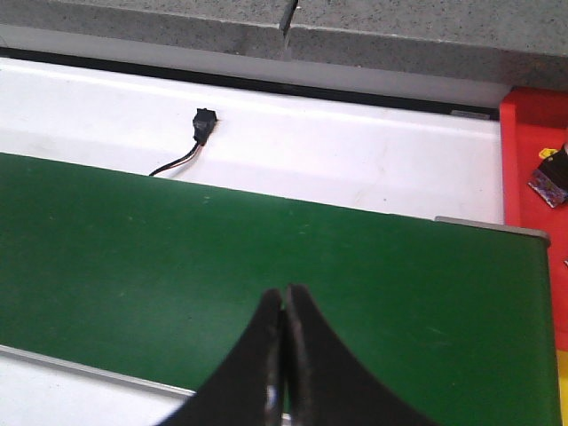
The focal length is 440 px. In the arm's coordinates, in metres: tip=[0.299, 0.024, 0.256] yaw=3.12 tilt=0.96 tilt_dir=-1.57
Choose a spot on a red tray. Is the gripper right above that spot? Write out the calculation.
Red tray: pixel (532, 143)
Where the gripper would land: (305, 424)
Gap right in the image ≈ 0.233 m
Gap up in the image ≈ 0.251 m
Image right, in the arm's axes = (cos(yaw), sin(yaw)) = (cos(3.12), sin(3.12)) = (-1.000, 0.022)
Image up, in the arm's axes = (-sin(yaw), cos(yaw)) = (-0.022, -1.000)
Move = gap right × image right + gap up × image up = 0.233 × (-1.000, 0.022) + 0.251 × (-0.022, -1.000) = (-0.239, -0.246) m
Goal = tip + move = (0.299, 0.024) + (-0.239, -0.246) = (0.060, -0.222) m
Distance to move = √((-0.239)² + (-0.246)²) = 0.343 m
Lined up (within 0.02 m)? 0.343 ≥ 0.02, so no
